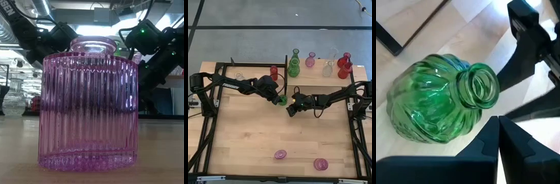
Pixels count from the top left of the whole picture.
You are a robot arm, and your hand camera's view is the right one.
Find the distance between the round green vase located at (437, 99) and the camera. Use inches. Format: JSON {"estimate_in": 4.3}
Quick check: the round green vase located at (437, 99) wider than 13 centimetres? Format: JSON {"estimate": false}
